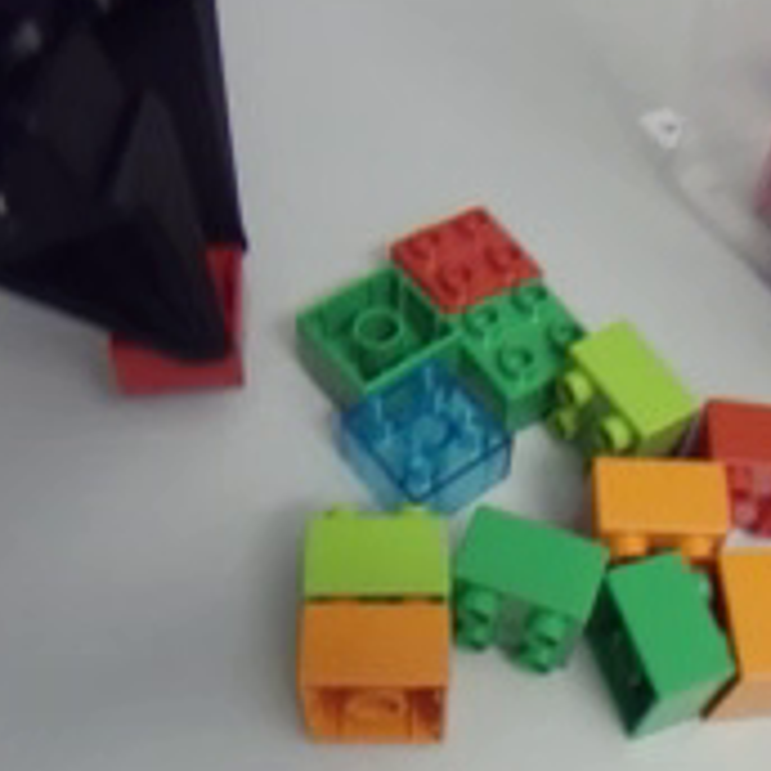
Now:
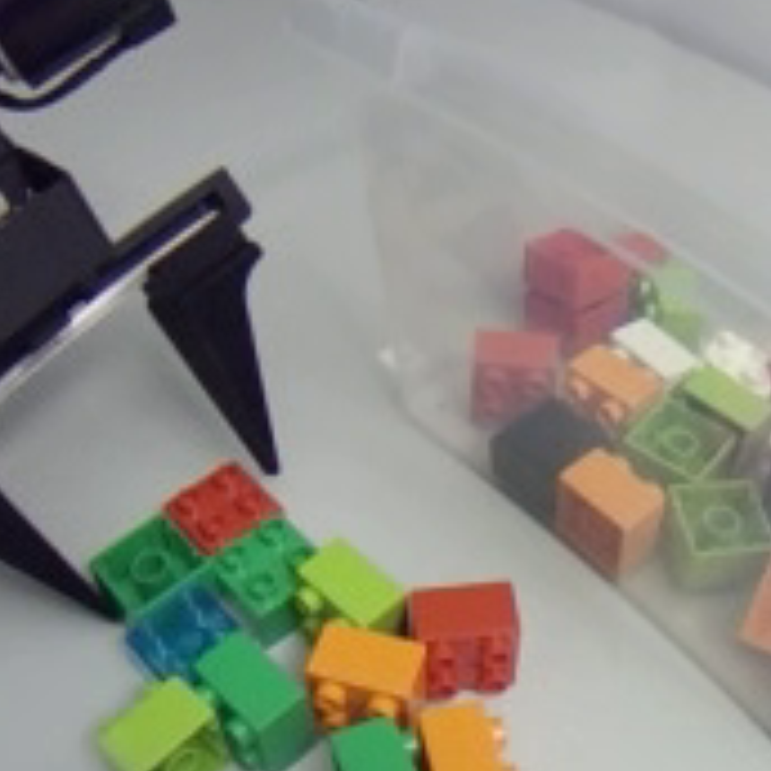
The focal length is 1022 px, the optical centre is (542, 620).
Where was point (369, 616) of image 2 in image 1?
[654, 423]
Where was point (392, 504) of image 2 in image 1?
[656, 291]
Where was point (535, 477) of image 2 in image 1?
out of view
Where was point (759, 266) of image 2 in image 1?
out of view
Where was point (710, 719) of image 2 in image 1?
out of view
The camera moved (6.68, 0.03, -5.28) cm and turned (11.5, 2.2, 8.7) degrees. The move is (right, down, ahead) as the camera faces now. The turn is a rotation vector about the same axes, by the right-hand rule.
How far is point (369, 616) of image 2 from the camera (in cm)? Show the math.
Match in image 1: (654, 423)
Lens distortion: small
Corrected for the turn = (654, 423) rotated by (-11.5, -2.2, -8.7) degrees = (598, 619)
Disparity in x = 598 - 369 = 229 px
Pixels from centre = 598 - 542 = 56 px
Depth = (focal length × move right - pixels from centre × move ahead) / disparity = (1022 × 6.68 - 56 × (-5.28)) / 229 = (6826.96 - (-295.68)) / 229 = 7122.64 / 229 = 31.1 cm
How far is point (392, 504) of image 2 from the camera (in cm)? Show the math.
Match in image 1: (656, 291)
Lens distortion: too large to triangulate
Depth ≈ 36.9 cm
